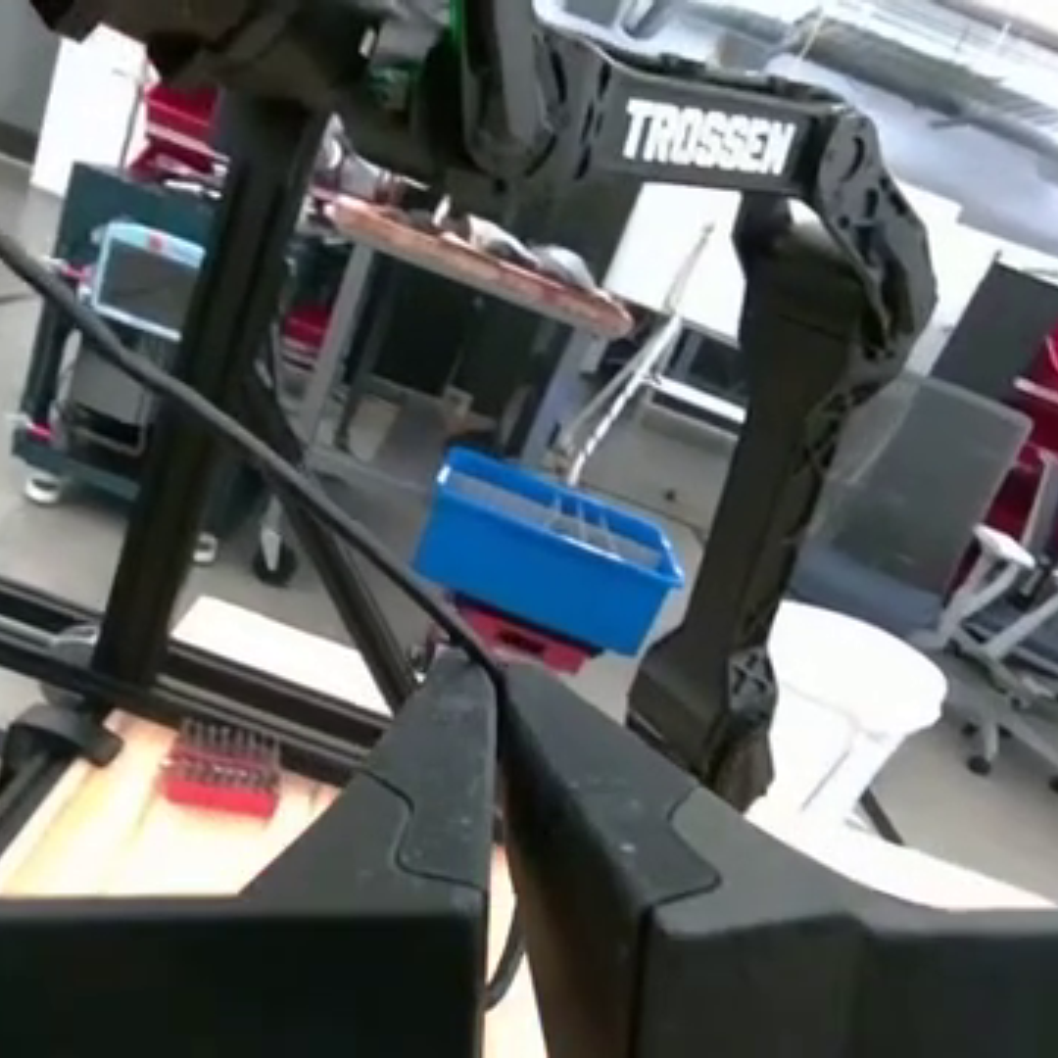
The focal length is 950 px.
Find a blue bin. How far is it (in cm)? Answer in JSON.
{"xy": [530, 545], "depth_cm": 198.4}
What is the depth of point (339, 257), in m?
2.441
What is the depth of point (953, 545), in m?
2.624
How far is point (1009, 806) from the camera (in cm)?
290.3
